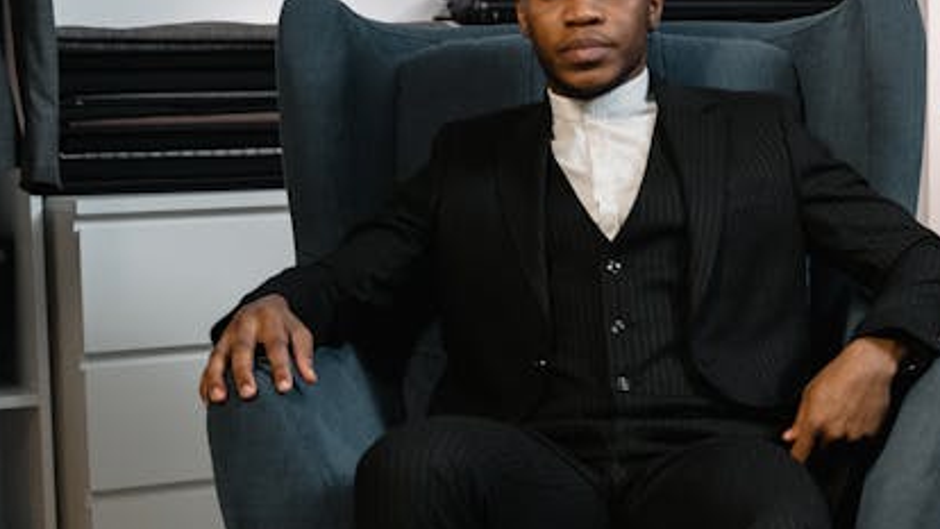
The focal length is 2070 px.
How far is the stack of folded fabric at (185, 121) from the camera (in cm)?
323.6
